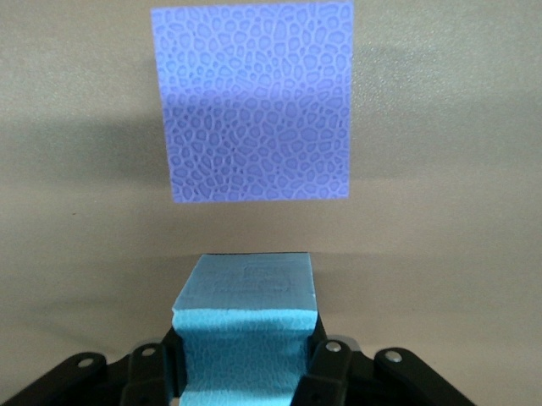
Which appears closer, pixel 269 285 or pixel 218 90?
pixel 218 90

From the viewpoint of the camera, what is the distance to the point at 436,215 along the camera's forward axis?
170mm

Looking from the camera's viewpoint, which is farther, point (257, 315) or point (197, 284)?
point (197, 284)

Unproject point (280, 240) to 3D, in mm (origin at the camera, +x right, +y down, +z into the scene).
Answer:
(4, 19, 175)

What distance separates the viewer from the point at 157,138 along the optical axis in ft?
0.53

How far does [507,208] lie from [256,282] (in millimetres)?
135

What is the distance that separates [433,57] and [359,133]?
0.153 ft

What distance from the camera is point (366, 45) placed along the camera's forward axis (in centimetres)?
14.8

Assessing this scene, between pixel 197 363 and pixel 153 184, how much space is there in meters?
0.09

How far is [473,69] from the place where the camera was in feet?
0.49

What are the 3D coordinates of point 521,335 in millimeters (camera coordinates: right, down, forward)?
(145, 77, 190)

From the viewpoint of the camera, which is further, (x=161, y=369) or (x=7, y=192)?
(x=7, y=192)

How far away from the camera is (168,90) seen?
9.6 centimetres

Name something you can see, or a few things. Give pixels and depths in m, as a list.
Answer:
- blue block [246, 330]: 0.130 m
- purple block [251, 101]: 0.097 m

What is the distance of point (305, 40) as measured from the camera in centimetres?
9.1

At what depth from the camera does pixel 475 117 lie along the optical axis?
156 millimetres

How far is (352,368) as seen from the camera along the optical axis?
10.6 centimetres

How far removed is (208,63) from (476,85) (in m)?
0.13
